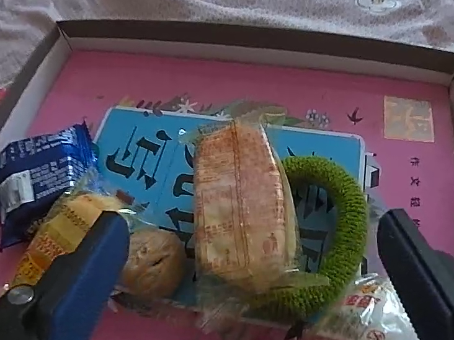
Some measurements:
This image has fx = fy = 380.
(1) Would taping a card over the left half of the image leave the blue snack packet @ (40, 176) mostly uncovered?
Solution: no
(2) Would a person facing the camera need to reach to their right to get the walnut?
Solution: yes
(3) Is the x-value of the yellow cake packet @ (61, 232) larger than that of the walnut in the image?
Solution: no
(4) Tapping the yellow cake packet @ (61, 232) on its left edge sends it which way, toward the centre or away from the centre of the image?
Solution: toward the centre
(5) A gripper sweeps horizontally across the image from the right edge to the left edge. Which does it pass first, the wrapped orange-brown cake or the blue snack packet @ (40, 176)?
Solution: the wrapped orange-brown cake
(6) Using top-left origin pixel coordinates, which of the blue snack packet @ (40, 176) or the walnut has the minimum vertical coordinate?
Solution: the blue snack packet
